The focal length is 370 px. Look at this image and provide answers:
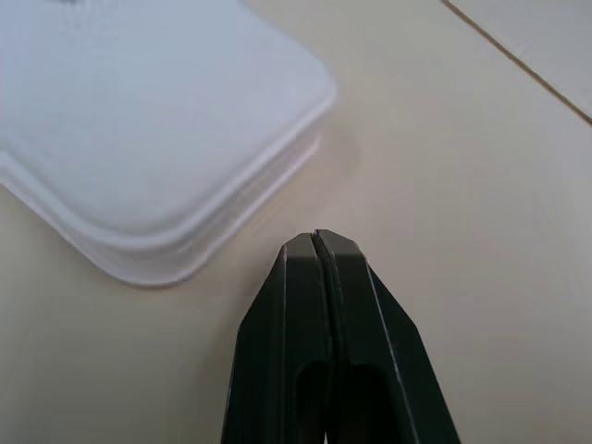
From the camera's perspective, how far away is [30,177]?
0.262ft

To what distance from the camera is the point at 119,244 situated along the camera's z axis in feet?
0.257

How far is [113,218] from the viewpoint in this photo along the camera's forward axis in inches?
3.04

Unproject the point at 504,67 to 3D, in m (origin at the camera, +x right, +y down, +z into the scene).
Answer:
(0.104, -0.075, 0.176)

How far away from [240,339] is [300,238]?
1.22 inches

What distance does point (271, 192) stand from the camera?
0.110m

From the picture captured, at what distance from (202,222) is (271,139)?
0.029 m

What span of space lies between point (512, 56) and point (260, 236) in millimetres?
167

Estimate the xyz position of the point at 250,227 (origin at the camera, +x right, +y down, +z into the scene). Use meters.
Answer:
(-0.012, 0.002, 0.105)

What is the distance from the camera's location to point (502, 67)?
176 millimetres

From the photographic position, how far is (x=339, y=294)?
2.54 inches

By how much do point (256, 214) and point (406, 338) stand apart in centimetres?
5.9

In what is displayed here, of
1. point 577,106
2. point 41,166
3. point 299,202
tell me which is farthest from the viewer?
point 577,106

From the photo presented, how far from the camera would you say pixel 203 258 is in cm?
9.6

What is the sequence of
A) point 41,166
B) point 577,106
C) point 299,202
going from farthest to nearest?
point 577,106 > point 299,202 > point 41,166

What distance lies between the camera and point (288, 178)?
11.4 centimetres

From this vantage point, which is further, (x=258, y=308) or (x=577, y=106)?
(x=577, y=106)

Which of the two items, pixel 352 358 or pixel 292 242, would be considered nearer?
pixel 352 358

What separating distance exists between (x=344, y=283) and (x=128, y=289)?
5.5 centimetres

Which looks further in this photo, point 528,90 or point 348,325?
point 528,90

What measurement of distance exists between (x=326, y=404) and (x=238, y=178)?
5.4 cm

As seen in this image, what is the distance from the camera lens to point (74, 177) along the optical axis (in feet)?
0.258

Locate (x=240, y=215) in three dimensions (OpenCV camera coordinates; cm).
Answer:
(-1.4, -0.2, 10.2)
